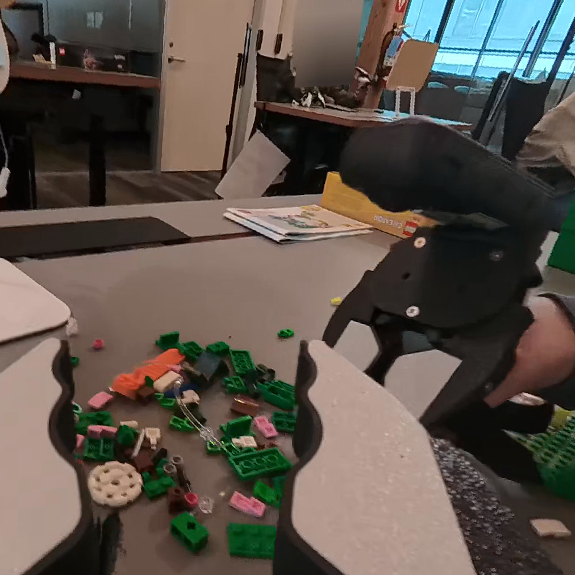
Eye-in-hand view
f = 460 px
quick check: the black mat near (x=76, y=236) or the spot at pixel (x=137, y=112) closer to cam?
The black mat near (x=76, y=236)
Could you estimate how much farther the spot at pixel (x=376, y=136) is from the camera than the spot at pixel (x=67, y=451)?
About 4.6 in
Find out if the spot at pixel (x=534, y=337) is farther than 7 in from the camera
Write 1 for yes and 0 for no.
1
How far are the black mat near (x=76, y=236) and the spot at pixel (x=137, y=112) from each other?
About 159.8 in
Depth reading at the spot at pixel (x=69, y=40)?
About 140.5 in
